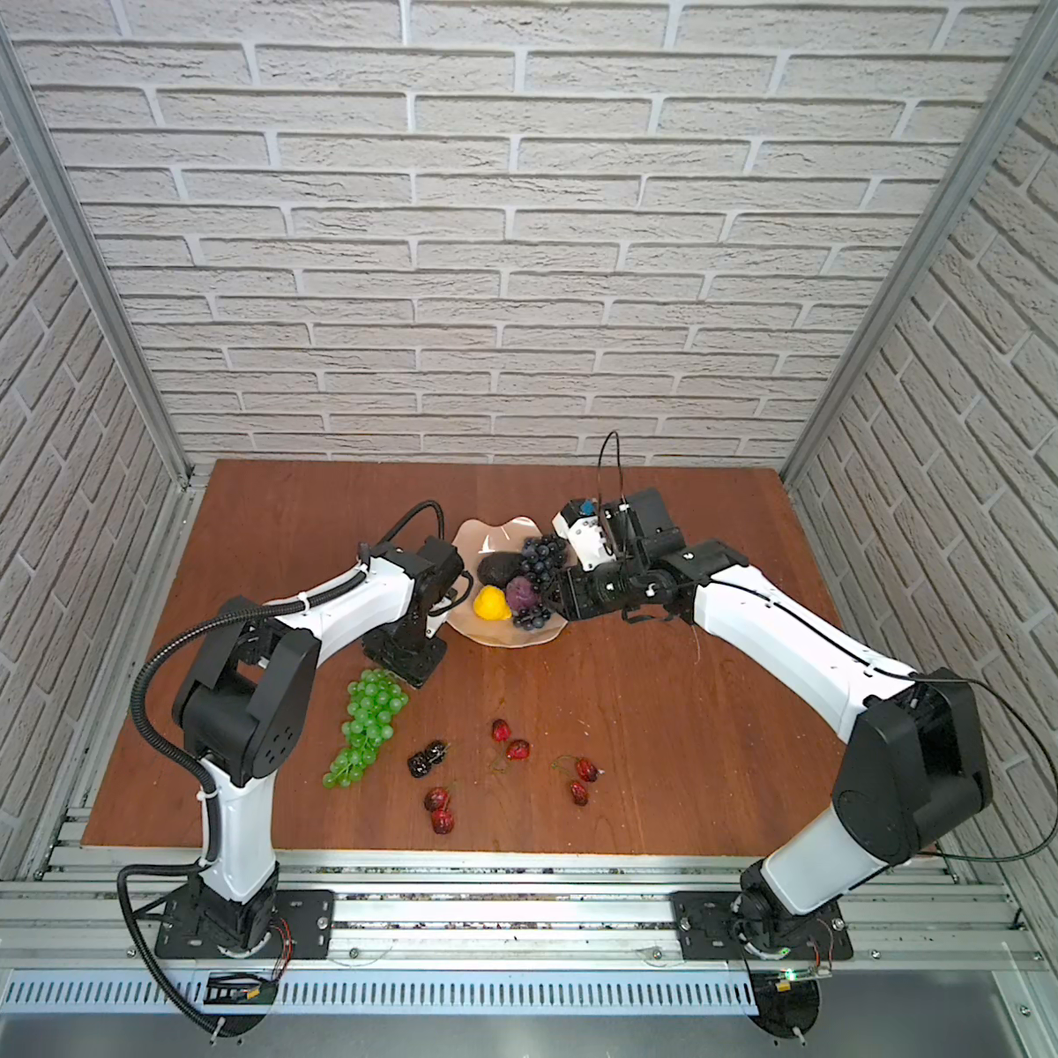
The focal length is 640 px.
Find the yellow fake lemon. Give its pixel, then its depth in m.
(490, 601), 0.999 m
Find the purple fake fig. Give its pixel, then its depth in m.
(520, 592), 1.001 m
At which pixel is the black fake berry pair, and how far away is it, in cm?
(420, 763), 86.1 cm
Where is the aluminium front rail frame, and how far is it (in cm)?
(433, 936), 74.9 cm
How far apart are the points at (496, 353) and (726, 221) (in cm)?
38.9
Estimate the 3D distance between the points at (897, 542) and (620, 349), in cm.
52.8
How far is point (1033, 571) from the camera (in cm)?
75.1
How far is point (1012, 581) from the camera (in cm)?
78.0
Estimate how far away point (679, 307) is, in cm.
102.7
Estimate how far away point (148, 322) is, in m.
1.037
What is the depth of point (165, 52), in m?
0.755
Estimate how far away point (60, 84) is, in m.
0.780
